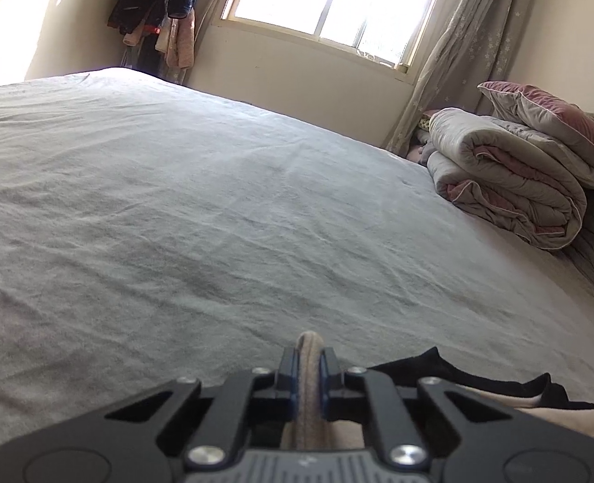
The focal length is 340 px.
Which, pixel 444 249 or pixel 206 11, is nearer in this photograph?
pixel 444 249

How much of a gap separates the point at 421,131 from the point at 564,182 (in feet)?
4.435

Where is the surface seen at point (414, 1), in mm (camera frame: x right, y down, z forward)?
(850, -1832, 2014)

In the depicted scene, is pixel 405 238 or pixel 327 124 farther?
pixel 327 124

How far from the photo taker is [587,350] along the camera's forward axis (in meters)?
0.370

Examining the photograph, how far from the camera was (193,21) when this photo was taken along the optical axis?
1.952 meters

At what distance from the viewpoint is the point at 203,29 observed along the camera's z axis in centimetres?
208.9

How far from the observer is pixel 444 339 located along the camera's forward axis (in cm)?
29.1

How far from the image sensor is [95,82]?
97.4 centimetres

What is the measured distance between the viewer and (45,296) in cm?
18.1

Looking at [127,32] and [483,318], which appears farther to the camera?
[127,32]

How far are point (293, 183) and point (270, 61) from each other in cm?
204.1

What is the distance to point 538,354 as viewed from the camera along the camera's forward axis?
31.7 cm

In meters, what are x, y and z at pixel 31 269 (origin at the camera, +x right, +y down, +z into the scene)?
(-0.194, 0.015, 0.195)

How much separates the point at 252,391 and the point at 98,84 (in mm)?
1246

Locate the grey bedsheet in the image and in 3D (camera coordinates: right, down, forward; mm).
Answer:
(218, 225), at (-79, -17, 345)

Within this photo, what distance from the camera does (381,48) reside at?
2.223 metres

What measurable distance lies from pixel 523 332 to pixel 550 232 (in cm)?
70.5
